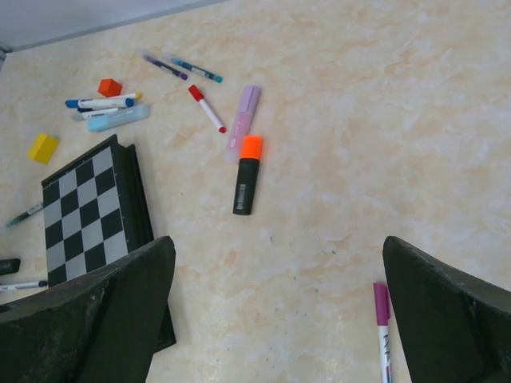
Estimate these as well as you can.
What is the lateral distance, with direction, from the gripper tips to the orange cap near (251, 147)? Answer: left: 1.7 inches
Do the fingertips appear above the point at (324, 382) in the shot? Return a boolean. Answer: true
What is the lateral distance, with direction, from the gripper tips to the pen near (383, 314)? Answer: right: 3.9 inches
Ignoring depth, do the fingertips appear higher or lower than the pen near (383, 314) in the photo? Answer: higher
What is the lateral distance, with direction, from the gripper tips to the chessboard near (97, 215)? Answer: left: 10.5 inches
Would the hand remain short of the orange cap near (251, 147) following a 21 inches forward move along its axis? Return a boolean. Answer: false
